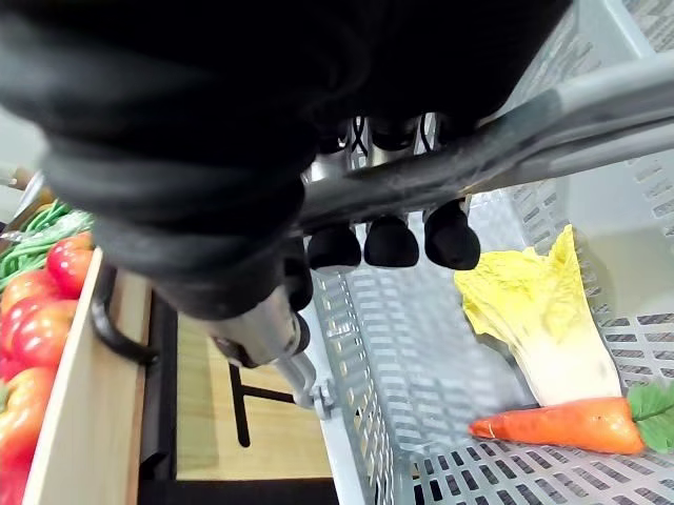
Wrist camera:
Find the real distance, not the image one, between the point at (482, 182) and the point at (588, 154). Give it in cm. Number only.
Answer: 2.7
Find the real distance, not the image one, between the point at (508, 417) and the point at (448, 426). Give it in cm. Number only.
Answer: 5.3
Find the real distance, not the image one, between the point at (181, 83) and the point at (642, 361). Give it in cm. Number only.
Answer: 30.5
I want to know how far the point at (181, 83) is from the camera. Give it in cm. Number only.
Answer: 4.2
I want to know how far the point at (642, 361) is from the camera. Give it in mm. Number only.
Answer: 214
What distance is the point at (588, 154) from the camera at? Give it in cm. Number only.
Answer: 8.6
